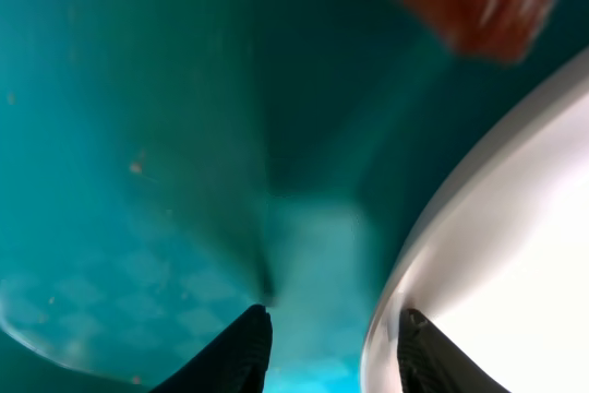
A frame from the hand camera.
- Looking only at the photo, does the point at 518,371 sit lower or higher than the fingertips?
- In the photo, the point at 518,371 appears lower than the fingertips.
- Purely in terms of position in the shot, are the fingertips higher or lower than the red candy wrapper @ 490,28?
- The fingertips are lower in the shot.
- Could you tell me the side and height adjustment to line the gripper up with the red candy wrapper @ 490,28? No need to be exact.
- 27 millimetres right and 72 millimetres up, then it's aligned.
